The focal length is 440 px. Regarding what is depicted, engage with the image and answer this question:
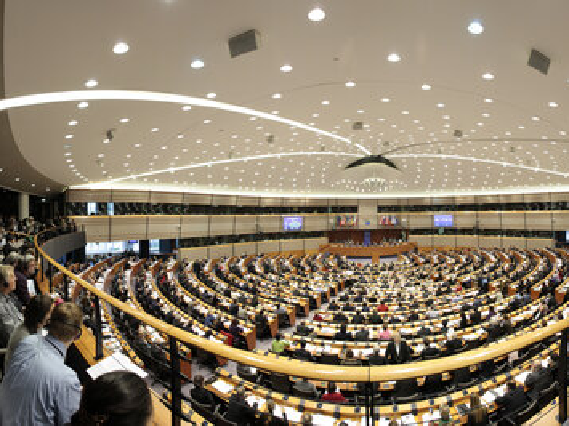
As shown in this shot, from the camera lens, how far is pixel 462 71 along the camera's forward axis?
7659 millimetres

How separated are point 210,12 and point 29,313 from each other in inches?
161

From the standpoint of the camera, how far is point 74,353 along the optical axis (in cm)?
362

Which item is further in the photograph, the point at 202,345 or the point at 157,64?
the point at 157,64

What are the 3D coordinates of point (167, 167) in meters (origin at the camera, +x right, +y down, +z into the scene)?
(-5.05, -2.04, 20.37)

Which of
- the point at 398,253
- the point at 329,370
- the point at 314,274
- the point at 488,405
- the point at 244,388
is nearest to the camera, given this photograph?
the point at 329,370

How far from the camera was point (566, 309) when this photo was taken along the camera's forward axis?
11833 mm

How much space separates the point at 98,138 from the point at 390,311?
10.5 m

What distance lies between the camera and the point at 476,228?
122ft

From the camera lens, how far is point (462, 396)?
578 centimetres

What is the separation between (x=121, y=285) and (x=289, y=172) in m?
11.1

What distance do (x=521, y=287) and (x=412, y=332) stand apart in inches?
352

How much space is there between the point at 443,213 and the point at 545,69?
34015mm

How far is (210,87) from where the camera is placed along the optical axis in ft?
28.0

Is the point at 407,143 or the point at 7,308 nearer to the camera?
the point at 7,308

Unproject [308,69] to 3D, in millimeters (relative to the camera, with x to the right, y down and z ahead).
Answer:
(488, -2593, 7970)

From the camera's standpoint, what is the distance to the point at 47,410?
2178mm

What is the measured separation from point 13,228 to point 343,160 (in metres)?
14.6

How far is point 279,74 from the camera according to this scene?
26.8ft

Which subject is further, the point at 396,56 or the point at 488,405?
the point at 396,56

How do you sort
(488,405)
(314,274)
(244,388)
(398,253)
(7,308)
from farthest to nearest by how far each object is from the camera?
1. (398,253)
2. (314,274)
3. (244,388)
4. (488,405)
5. (7,308)

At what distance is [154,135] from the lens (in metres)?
12.6

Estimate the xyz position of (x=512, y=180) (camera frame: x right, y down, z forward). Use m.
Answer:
(14.76, -2.12, 26.97)
